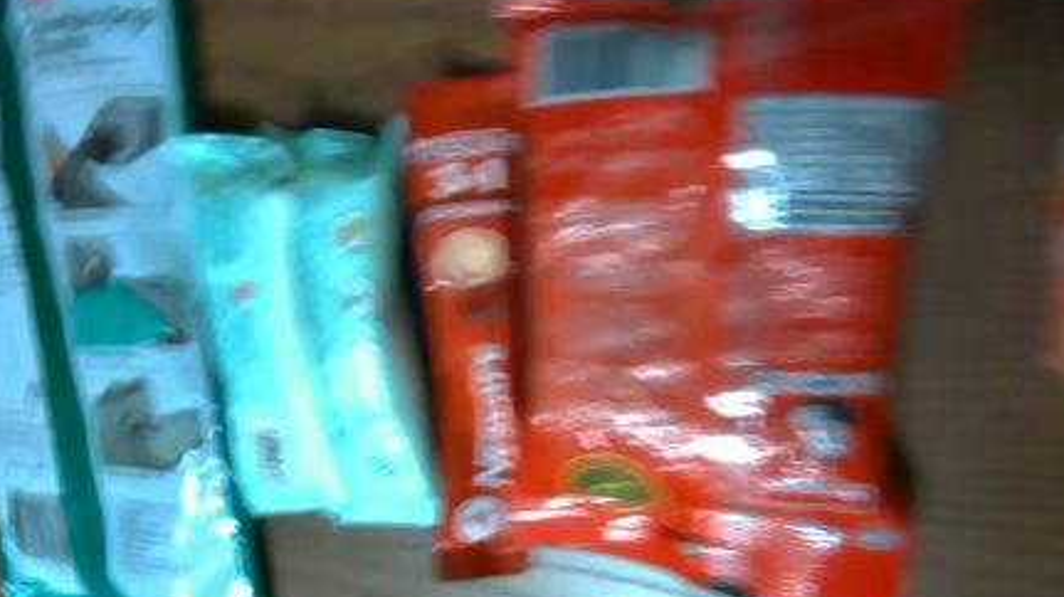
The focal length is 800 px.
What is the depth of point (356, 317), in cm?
23.8
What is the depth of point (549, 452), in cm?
23.1
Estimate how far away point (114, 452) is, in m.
0.304
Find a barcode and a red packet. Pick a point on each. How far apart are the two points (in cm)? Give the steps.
Barcode: pixel (601, 60), depth: about 19.6 cm
Red packet: pixel (465, 144), depth: about 22.6 cm
Gap across the image: about 3.6 cm
Depth gap = 22.6 - 19.6 = 3.0 cm
Total distance = sqrt(gap across the image^2 + depth gap^2) = sqrt(3.6^2 + 3.0^2) = 4.7 cm
